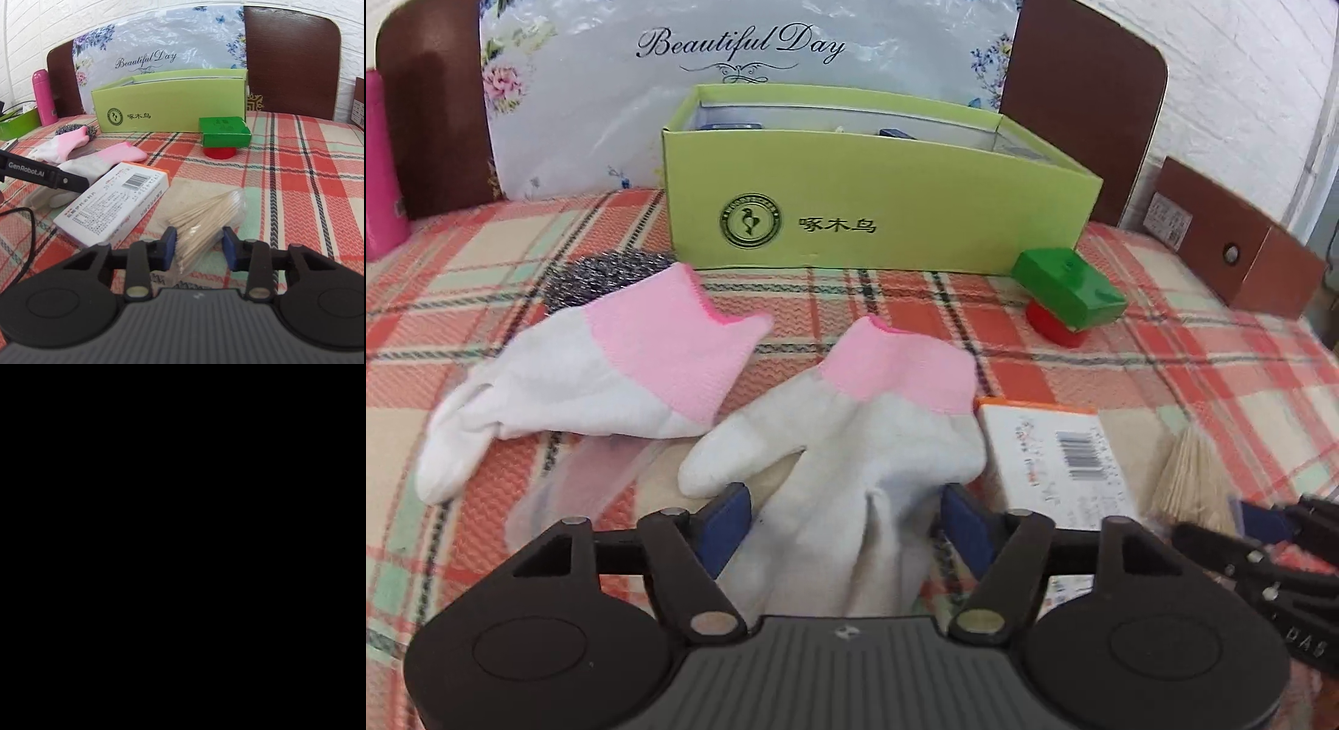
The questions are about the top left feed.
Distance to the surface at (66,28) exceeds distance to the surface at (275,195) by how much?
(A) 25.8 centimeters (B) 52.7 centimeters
A
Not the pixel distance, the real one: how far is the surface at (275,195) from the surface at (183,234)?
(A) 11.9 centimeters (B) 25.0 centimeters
A
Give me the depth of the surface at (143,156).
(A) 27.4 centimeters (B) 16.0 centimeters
A
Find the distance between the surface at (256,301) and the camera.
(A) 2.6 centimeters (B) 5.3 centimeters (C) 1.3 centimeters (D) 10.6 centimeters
B
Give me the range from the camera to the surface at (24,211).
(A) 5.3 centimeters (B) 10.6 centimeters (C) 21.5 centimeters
C
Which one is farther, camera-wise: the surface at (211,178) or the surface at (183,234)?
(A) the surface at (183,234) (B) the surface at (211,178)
B
